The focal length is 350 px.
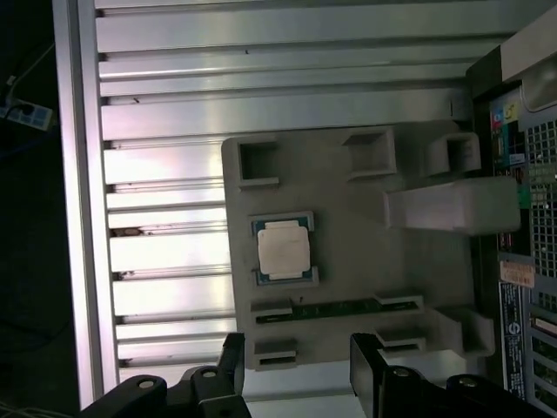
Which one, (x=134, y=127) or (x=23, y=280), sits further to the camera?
(x=23, y=280)

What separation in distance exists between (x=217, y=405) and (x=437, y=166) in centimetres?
25.9

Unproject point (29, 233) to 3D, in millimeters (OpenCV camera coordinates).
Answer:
(-800, 64, 1101)

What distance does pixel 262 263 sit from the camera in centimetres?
29.2

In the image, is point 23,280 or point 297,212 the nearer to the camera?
point 297,212

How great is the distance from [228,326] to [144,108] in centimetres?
21.1

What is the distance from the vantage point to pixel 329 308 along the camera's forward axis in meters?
0.301

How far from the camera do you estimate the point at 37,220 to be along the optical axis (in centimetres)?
110.0

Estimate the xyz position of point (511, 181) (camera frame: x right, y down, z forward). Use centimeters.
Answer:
(11.8, -1.6, 17.1)

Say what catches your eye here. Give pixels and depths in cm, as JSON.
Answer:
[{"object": "cpu", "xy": [284, 248], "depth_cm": 29.2}, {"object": "fixture", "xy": [348, 218], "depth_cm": 30.8}]

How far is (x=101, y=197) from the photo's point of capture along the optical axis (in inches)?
12.18

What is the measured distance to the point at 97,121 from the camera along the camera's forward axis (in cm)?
30.8

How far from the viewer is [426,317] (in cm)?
31.1

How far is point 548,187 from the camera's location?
0.243 m

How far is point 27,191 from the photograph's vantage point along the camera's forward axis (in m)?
1.097

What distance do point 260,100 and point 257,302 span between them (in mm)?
181

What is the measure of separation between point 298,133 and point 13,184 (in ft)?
3.843
